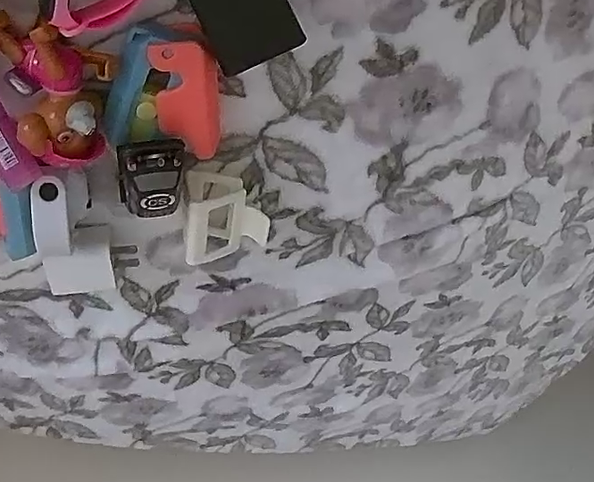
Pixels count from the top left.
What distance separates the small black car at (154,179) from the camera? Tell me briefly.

Roughly 0.253 m from the viewpoint.

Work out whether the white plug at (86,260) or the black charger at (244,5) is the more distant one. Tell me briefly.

I'd go with the white plug.

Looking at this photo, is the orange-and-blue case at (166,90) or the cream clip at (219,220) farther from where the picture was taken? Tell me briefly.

The cream clip is farther.

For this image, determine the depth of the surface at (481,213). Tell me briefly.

Maybe 0.408 m.

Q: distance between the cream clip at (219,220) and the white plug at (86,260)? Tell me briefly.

About 0.083 m.

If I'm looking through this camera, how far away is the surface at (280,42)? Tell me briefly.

Approximately 0.235 m.

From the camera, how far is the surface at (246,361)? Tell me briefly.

I'd say 0.479 m.

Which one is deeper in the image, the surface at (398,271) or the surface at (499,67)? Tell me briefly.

I think the surface at (398,271).

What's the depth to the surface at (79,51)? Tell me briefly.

Estimated at 0.226 m.

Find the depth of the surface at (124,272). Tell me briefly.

Maybe 0.360 m.

